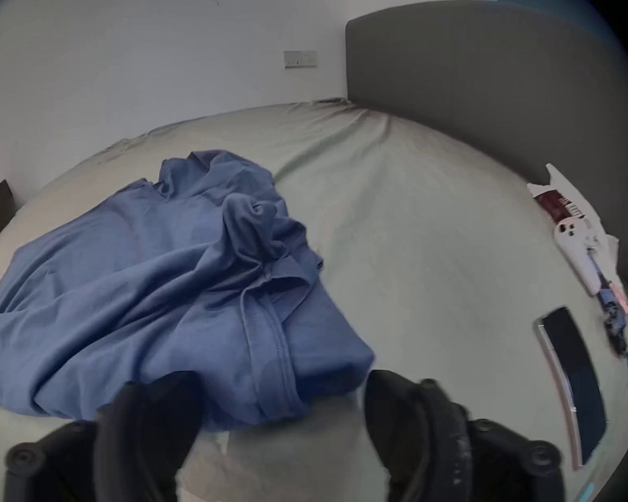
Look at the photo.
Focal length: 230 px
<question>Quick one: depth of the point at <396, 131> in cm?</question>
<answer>56.5 centimeters</answer>
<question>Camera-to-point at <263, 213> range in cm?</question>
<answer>16.2 centimeters</answer>
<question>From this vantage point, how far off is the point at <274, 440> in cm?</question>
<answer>9.3 centimeters</answer>
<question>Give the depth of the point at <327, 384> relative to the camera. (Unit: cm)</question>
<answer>10.7 centimeters</answer>
